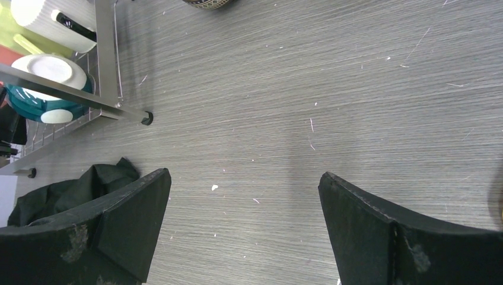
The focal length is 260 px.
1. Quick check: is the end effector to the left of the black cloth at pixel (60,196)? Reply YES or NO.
NO.
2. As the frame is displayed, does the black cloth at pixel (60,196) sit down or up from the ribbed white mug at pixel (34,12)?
down
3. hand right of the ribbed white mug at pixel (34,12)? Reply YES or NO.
YES.
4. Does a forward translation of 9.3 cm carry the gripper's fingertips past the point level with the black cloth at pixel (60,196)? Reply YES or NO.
NO.
